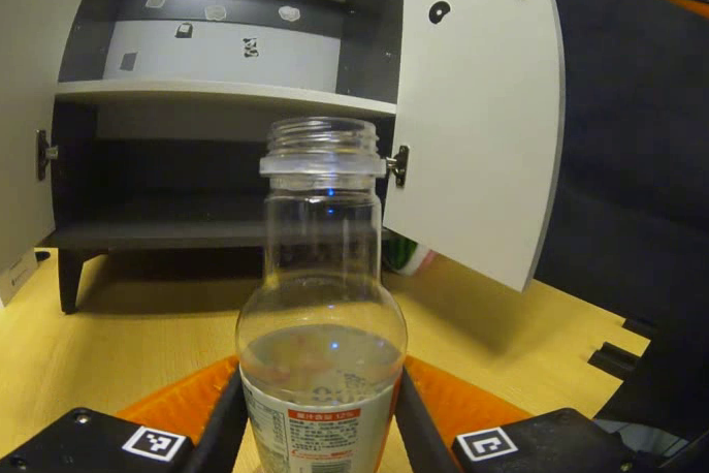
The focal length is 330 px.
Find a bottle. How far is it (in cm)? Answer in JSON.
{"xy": [321, 325], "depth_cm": 10.0}
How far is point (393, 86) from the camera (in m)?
0.464
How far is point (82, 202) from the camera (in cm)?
43.2
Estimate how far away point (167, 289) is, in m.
0.470
